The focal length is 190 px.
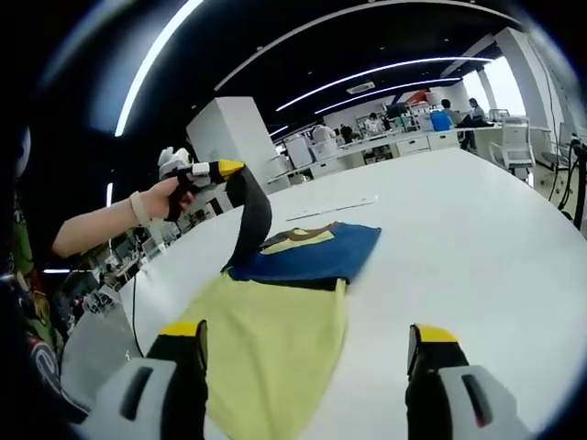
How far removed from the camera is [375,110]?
5.07m

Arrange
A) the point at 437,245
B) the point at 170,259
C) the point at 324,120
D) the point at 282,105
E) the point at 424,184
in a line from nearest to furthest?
1. the point at 437,245
2. the point at 424,184
3. the point at 170,259
4. the point at 282,105
5. the point at 324,120

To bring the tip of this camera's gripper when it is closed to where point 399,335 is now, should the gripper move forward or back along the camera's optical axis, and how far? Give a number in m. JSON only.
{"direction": "forward", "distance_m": 0.026}

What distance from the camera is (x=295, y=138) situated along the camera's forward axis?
2372mm

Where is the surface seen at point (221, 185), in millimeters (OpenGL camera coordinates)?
(-1444, 846, -3052)

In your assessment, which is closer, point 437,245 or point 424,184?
point 437,245

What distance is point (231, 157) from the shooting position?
273.7cm

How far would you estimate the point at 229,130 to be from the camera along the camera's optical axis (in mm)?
2527

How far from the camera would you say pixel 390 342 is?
0.500ft

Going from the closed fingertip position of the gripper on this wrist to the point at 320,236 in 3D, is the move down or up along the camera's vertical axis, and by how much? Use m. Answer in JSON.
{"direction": "up", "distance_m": 0.050}

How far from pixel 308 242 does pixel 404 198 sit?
0.26 meters

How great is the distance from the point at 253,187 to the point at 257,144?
312.8cm

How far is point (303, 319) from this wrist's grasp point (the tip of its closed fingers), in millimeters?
110

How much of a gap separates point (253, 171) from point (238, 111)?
3.906 ft

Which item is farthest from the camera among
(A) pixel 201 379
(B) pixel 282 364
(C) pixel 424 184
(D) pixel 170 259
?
(D) pixel 170 259

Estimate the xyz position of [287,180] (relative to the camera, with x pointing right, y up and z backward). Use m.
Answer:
(-0.285, 0.896, -3.090)

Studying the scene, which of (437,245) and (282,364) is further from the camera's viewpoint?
(437,245)

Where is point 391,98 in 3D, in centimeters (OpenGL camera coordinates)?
(280.6, 442.8, -467.1)

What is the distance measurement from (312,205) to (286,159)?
7.429 ft

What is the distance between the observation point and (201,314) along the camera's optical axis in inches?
12.33

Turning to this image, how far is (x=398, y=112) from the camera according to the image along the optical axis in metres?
4.42

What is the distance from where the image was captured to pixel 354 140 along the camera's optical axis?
15.944ft

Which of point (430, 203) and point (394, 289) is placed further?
point (430, 203)

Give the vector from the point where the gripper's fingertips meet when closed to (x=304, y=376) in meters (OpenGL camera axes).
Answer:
(-0.012, -0.083, -0.024)

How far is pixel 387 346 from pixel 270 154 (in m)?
3.53

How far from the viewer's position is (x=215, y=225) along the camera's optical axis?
1249 mm

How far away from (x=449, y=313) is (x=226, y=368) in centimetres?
26.5
